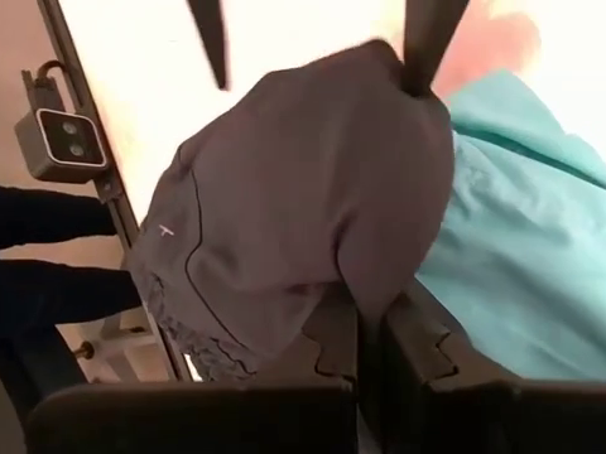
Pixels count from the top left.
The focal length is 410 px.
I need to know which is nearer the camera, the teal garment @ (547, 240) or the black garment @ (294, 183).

black garment

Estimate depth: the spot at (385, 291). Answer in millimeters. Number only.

94

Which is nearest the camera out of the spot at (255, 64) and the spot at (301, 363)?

spot at (301, 363)

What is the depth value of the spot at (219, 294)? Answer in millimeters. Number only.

135

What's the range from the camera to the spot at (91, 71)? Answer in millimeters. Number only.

331

